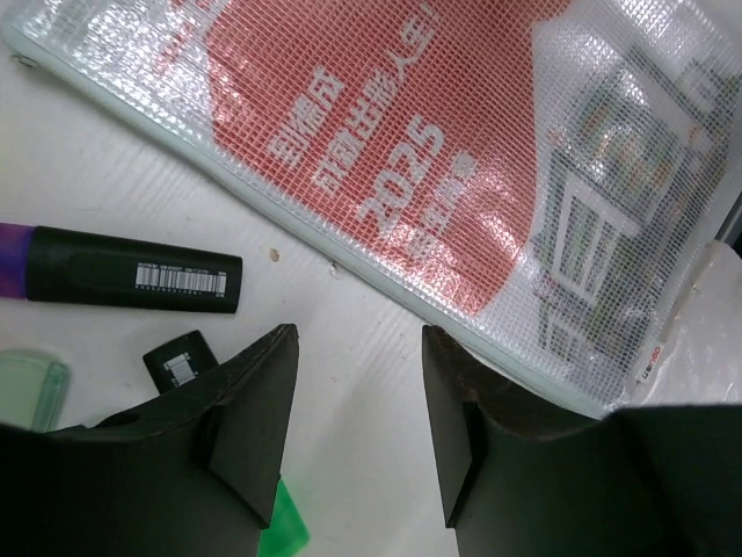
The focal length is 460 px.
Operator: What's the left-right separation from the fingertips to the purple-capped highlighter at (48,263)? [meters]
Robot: Left by 0.109 m
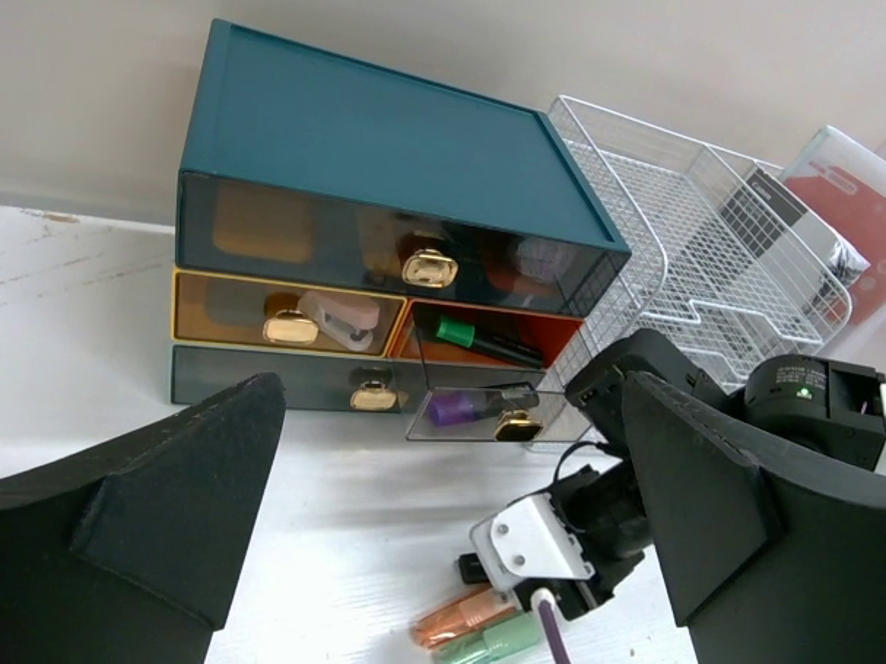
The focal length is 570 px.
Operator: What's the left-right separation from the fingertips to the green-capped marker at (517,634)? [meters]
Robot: Right by 0.041 m
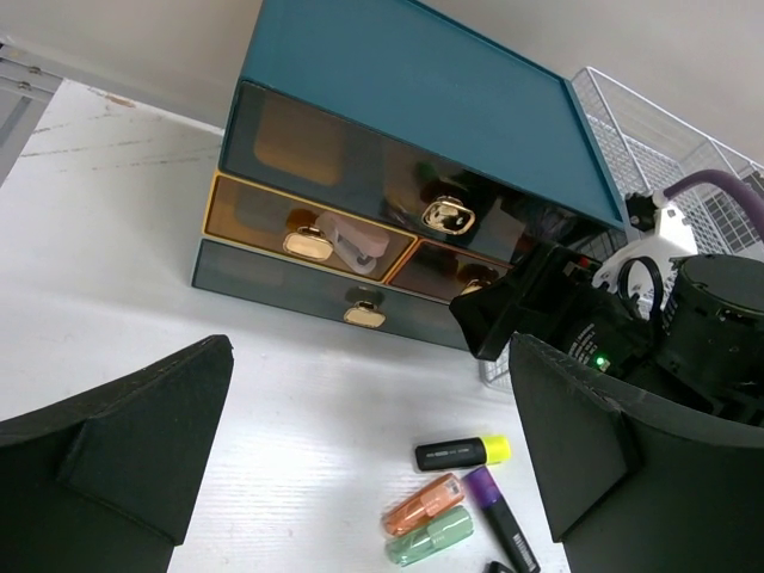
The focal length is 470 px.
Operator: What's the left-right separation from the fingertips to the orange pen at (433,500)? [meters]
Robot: Right by 0.050 m
